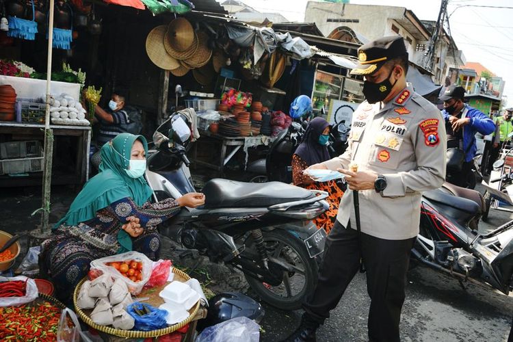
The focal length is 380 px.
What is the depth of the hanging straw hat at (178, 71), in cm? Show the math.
Opposite edges: (173, 75), (188, 68)
Actual span ≈ 31.2 cm
Apparent span = √((188 - 173)² + (75 - 68)²) = 17 px
Depth = focal length · actual span / apparent span = 380 · 31.2 / 17 = 697.4 cm
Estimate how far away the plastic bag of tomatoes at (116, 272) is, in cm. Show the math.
Opposite edges: (91, 261), (141, 290)
Actual span ≈ 36.8 cm
Apparent span = √((141 - 91)² + (290 - 261)²) = 58 px
Depth = focal length · actual span / apparent span = 380 · 36.8 / 58 = 241.1 cm
